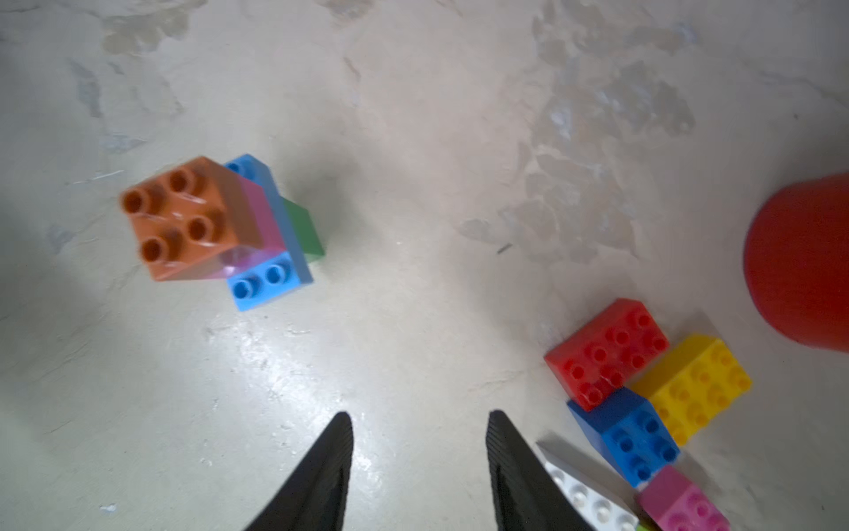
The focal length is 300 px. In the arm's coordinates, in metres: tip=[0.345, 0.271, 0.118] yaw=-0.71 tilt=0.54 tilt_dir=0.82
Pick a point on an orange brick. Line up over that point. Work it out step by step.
Orange brick: pixel (187, 209)
Going straight down, the gripper lands at: (417, 356)
Gap right in the image ≈ -0.080 m
Gap up in the image ≈ 0.067 m
Image right, in the arm's axes = (cos(yaw), sin(yaw)) = (cos(-0.71), sin(-0.71)) = (0.758, -0.652)
Image up, in the arm's axes = (-sin(yaw), cos(yaw)) = (0.652, 0.758)
Move = gap right × image right + gap up × image up = -0.080 × (0.758, -0.652) + 0.067 × (0.652, 0.758) = (-0.017, 0.103) m
New position = tip + move = (0.345, 0.271) + (-0.017, 0.103) = (0.328, 0.374) m
Length of the move = √((-0.017)² + 0.103²) = 0.104 m
Lined up already (within 0.02 m)? 0.104 ≥ 0.02, so no
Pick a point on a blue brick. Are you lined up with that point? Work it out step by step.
Blue brick: pixel (623, 428)
Going straight down, the gripper lands at: (417, 356)
Gap right in the image ≈ 0.111 m
Gap up in the image ≈ -0.027 m
Image right, in the arm's axes = (cos(yaw), sin(yaw)) = (cos(-0.71), sin(-0.71)) = (0.758, -0.652)
Image up, in the arm's axes = (-sin(yaw), cos(yaw)) = (0.652, 0.758)
Move = gap right × image right + gap up × image up = 0.111 × (0.758, -0.652) + (-0.027) × (0.652, 0.758) = (0.067, -0.093) m
New position = tip + move = (0.345, 0.271) + (0.067, -0.093) = (0.412, 0.178) m
Length of the move = √(0.067² + (-0.093)²) = 0.115 m
Lined up (within 0.02 m)? 0.115 ≥ 0.02, so no
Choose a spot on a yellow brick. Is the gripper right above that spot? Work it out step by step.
Yellow brick: pixel (697, 379)
Going straight down, the gripper lands at: (417, 356)
Gap right in the image ≈ 0.168 m
Gap up in the image ≈ -0.007 m
Image right, in the arm's axes = (cos(yaw), sin(yaw)) = (cos(-0.71), sin(-0.71)) = (0.758, -0.652)
Image up, in the arm's axes = (-sin(yaw), cos(yaw)) = (0.652, 0.758)
Move = gap right × image right + gap up × image up = 0.168 × (0.758, -0.652) + (-0.007) × (0.652, 0.758) = (0.123, -0.115) m
New position = tip + move = (0.345, 0.271) + (0.123, -0.115) = (0.468, 0.156) m
Length of the move = √(0.123² + (-0.115)²) = 0.168 m
Lined up (within 0.02 m)? 0.168 ≥ 0.02, so no
